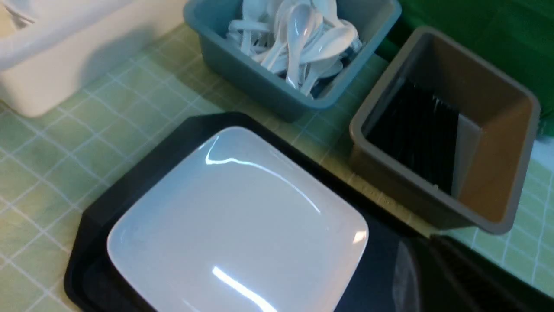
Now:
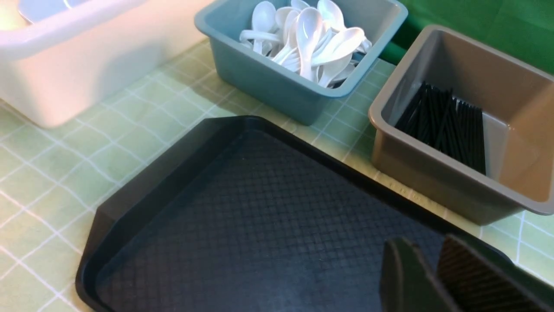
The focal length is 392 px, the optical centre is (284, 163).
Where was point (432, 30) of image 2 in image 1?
[423, 33]
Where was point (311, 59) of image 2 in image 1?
[300, 57]
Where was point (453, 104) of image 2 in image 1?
[432, 104]
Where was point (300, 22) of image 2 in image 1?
[292, 17]
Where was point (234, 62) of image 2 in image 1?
[222, 56]
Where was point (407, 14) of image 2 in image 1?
[400, 13]
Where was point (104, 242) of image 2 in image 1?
[91, 247]
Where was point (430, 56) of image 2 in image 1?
[417, 55]
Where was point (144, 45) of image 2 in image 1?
[129, 33]
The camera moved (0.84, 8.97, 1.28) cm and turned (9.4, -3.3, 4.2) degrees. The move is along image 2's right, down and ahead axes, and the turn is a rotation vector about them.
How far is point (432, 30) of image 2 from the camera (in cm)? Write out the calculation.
Match in image 1: (423, 33)
Lens distortion: small
Corrected for the turn = (423, 33) rotated by (-9.4, 3.3, -4.2) degrees = (435, 89)
Parallax in y = 89 − 30 = 59 px
Pixels from centre = 89 − 163 = -74 px
Depth = (focal length × move down − pixels from centre × move ahead) / parallax = (392 × 8.97 − (-74) × 1.28) / 59 = (3516.24 − (-94.72)) / 59 = 3610.96 / 59 = 61.2 cm
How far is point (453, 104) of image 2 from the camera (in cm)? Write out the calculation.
Match in image 1: (432, 104)
Lens distortion: small
Corrected for the turn = (432, 104) rotated by (-9.4, 3.3, -4.2) degrees = (454, 157)
Parallax in y = 157 − 104 = 53 px
Pixels from centre = 157 − 163 = -6 px
Depth = (focal length × move down − pixels from centre × move ahead) / parallax = (392 × 8.97 − (-6) × 1.28) / 53 = (3516.24 − (-7.68)) / 53 = 3523.92 / 53 = 66.5 cm
